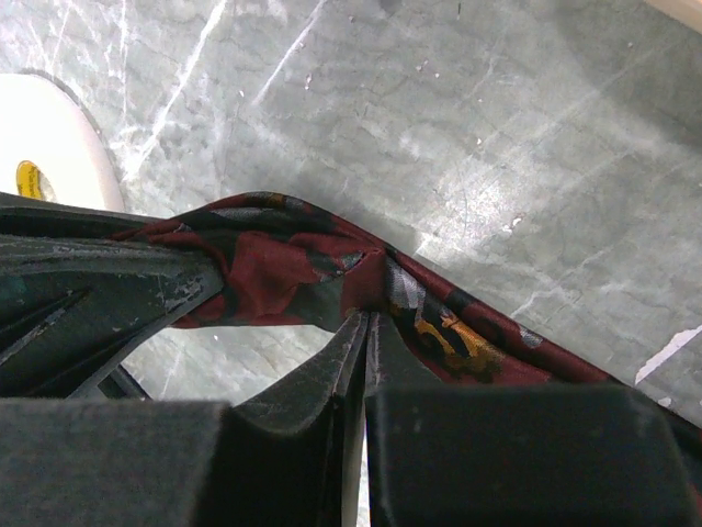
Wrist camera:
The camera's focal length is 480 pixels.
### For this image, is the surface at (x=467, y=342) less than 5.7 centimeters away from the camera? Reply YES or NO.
NO

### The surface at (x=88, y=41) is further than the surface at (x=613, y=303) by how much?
9.1 centimeters.

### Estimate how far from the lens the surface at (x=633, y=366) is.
About 11.5 centimeters from the camera.

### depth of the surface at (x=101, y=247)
Estimated at 12.2 centimeters.

